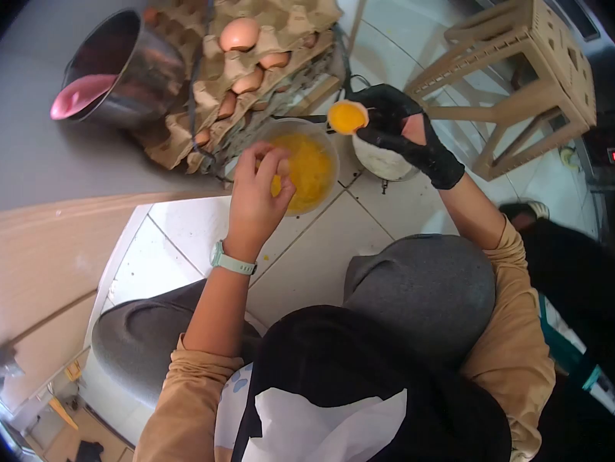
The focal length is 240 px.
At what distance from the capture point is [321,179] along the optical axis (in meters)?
0.451

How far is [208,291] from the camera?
27.1 centimetres

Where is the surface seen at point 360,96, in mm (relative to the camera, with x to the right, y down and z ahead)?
(58, -149, 229)

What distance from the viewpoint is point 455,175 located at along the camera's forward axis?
0.780 ft

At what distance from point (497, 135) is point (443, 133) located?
6.86 inches

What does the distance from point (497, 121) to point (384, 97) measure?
0.303 metres

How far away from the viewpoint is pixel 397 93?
21.8 centimetres

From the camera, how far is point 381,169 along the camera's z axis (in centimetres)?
48.8

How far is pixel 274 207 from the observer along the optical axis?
28.7 centimetres

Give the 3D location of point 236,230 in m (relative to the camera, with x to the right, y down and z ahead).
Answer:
(-0.083, -0.001, 0.272)

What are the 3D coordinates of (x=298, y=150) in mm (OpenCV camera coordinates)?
(-18, -160, 457)

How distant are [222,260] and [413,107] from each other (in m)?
0.282

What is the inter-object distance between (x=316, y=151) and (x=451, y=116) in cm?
31.4

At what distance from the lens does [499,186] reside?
0.512 m

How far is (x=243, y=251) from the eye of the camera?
10.84 inches

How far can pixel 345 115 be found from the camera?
237 millimetres

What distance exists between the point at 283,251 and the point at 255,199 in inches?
11.91

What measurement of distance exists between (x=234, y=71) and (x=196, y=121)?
7.5 centimetres
